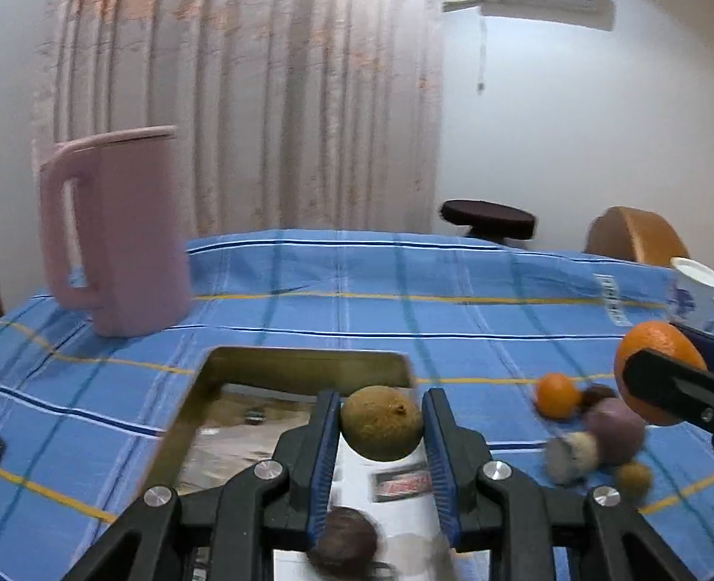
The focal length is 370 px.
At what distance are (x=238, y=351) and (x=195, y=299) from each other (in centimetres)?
21.1

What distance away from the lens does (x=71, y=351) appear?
300 mm

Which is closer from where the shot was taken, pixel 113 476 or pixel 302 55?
pixel 113 476

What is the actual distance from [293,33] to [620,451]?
60.95 inches

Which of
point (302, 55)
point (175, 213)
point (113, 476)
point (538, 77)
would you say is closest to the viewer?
point (113, 476)

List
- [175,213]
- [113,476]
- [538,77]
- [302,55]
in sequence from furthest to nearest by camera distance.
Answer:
[538,77], [302,55], [175,213], [113,476]

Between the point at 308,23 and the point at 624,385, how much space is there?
1.55 m

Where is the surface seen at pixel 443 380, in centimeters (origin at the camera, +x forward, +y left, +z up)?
(30.4, -7.3, -7.6)

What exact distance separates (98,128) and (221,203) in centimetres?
56.9

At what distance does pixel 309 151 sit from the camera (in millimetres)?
1413

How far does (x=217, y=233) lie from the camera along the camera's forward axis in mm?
1201

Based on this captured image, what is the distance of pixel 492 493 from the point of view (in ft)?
0.23

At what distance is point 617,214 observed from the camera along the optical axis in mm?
1377

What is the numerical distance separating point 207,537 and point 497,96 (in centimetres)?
282.5

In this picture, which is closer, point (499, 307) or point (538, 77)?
point (499, 307)

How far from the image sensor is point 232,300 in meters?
0.43

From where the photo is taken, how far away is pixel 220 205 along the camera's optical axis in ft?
4.01

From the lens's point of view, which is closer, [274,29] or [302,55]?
[274,29]

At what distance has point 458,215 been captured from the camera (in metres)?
2.12

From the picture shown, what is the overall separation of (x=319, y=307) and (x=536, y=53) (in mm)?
2647

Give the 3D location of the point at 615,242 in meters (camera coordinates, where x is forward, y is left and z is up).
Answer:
(1.385, -1.172, 0.231)

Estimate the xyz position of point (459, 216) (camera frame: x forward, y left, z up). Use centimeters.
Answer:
(211.9, -60.7, 44.3)

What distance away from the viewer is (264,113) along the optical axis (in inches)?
47.31
